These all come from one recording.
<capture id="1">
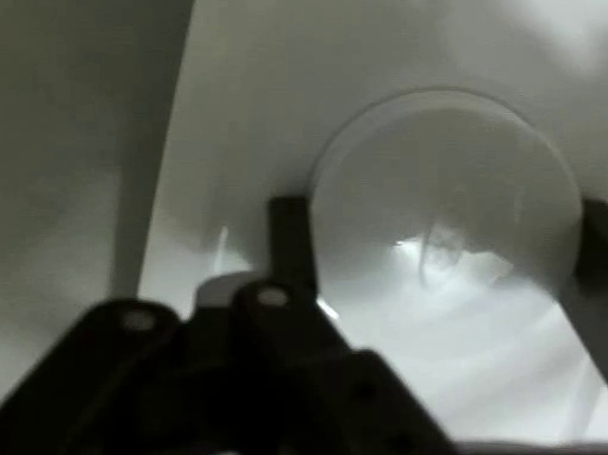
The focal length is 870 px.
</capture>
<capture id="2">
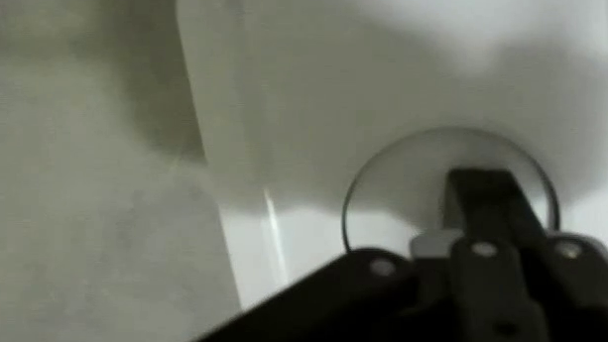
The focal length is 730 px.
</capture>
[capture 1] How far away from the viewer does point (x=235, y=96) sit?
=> 163 millimeters
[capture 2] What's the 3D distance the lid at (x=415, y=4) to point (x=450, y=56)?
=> 16 millimeters
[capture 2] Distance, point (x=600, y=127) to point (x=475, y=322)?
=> 102 millimeters
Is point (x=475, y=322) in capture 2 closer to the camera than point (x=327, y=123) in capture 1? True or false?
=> True
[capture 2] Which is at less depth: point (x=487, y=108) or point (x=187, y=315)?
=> Point (x=487, y=108)
